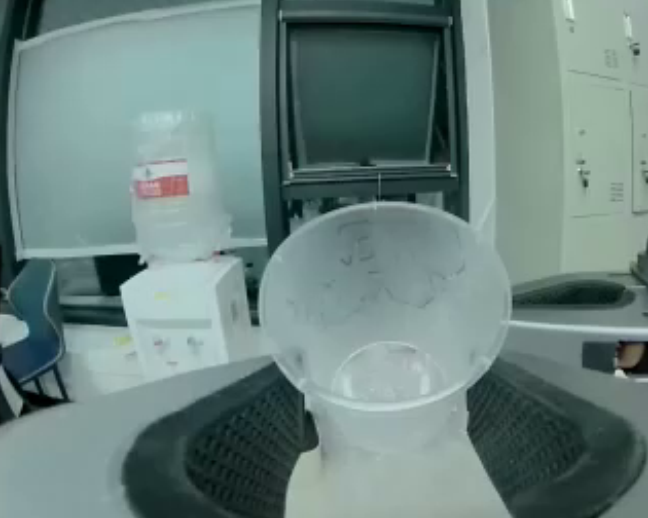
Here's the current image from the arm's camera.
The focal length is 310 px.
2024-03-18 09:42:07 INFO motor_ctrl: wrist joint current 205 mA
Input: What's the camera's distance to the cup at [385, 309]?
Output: 11.6 cm
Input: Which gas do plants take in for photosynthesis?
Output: Carbon dioxide
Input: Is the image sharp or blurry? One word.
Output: Blurry
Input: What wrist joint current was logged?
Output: The logged wrist joint current was 205 mA.
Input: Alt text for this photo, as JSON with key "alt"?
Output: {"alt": "A translucent cup close to the camera, with a water dispenser and lockers in the room behind"}
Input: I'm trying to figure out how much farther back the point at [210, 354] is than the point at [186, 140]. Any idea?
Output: 12.6 cm
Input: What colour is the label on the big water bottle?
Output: The label is mostly red with some white.
